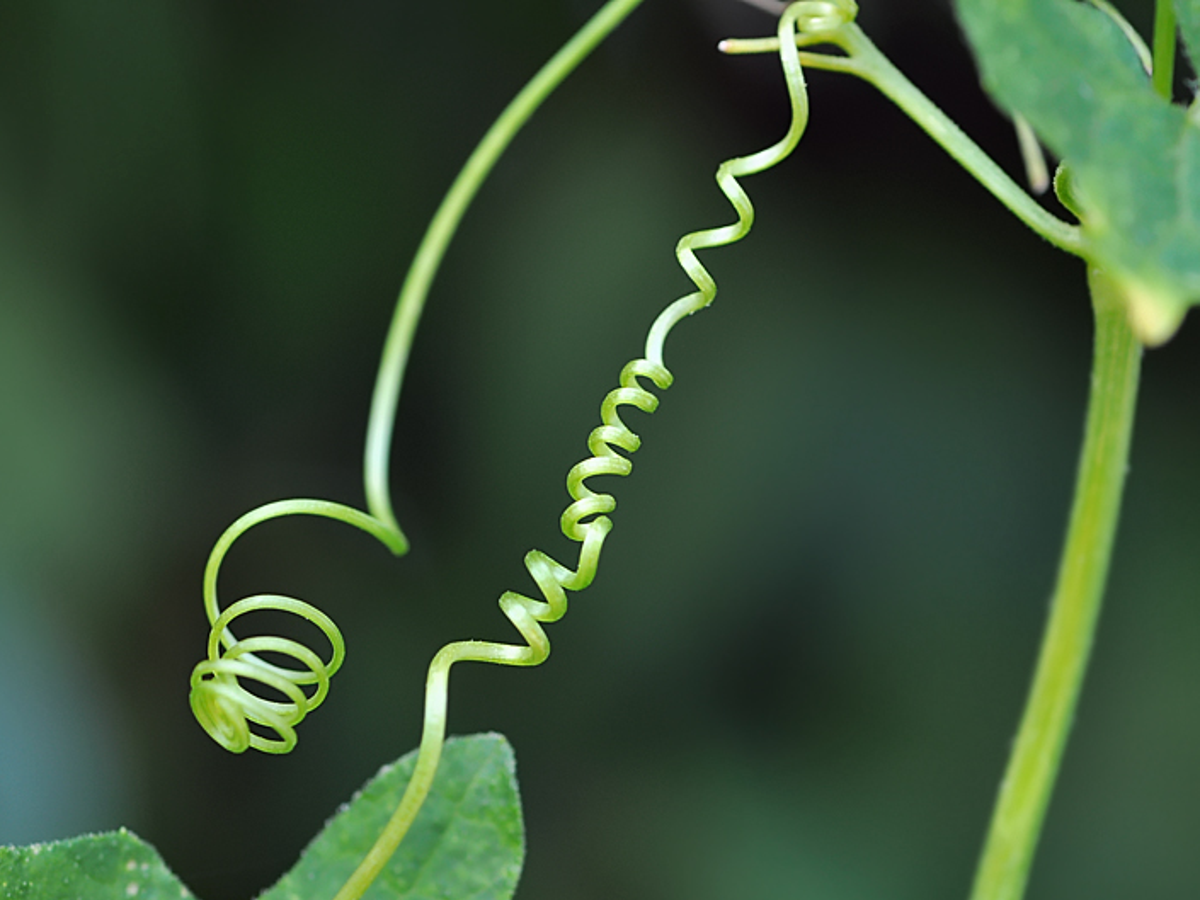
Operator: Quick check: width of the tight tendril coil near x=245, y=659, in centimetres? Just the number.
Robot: 0.9
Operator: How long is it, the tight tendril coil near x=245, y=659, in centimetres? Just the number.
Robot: 1.7
